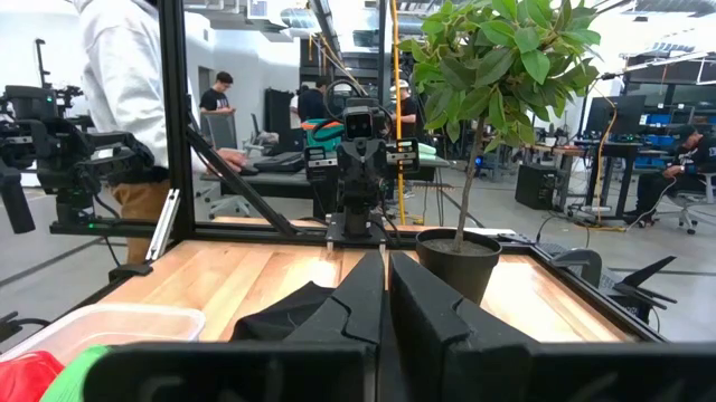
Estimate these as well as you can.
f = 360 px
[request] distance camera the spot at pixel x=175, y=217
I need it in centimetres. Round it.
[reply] 73
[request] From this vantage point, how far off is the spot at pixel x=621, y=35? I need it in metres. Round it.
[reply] 4.78
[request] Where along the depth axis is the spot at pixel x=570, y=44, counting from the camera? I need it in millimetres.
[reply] 362
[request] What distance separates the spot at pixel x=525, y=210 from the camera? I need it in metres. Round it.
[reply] 4.80
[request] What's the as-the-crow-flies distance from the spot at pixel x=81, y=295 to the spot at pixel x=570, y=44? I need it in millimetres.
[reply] 721
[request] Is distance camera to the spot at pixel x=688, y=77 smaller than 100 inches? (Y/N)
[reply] N.
